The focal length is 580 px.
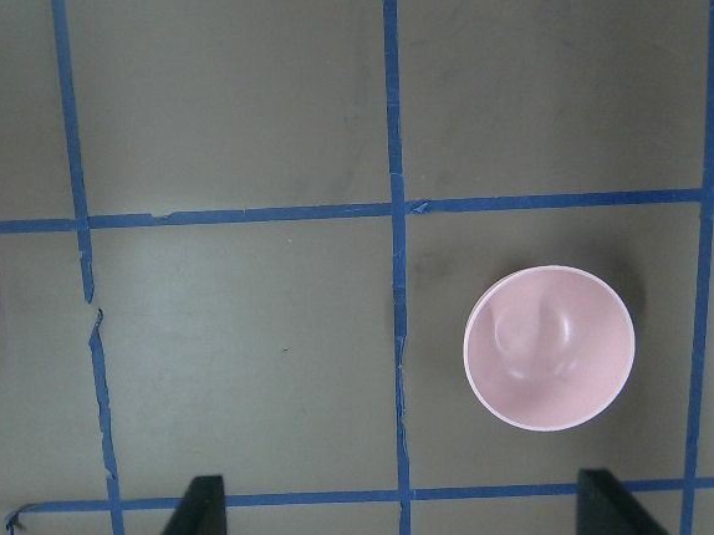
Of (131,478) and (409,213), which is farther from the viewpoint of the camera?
(131,478)

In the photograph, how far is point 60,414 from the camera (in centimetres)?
46.7

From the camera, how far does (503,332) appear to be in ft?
1.482

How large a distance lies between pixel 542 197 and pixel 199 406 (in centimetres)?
31.7

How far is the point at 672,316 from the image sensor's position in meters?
0.454

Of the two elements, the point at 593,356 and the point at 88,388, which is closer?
the point at 593,356

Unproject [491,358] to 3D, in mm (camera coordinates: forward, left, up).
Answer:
(446, -104, -71)

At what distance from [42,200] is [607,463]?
19.53 inches

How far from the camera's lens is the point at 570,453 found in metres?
0.472

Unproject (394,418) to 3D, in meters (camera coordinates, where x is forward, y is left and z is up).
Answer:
(0.467, -0.031, -0.123)

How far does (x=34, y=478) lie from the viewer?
1.563ft

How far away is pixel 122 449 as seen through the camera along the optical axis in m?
0.472

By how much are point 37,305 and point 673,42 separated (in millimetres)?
520

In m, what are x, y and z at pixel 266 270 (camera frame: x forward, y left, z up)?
(0.449, 0.070, -0.002)

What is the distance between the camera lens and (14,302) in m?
0.453

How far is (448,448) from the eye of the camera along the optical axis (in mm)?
472

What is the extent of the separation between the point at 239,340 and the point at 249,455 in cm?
9.9

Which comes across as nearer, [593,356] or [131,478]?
[593,356]

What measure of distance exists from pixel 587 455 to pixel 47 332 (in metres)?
0.448

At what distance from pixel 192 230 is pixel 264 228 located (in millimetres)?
56

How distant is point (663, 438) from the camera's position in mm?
470
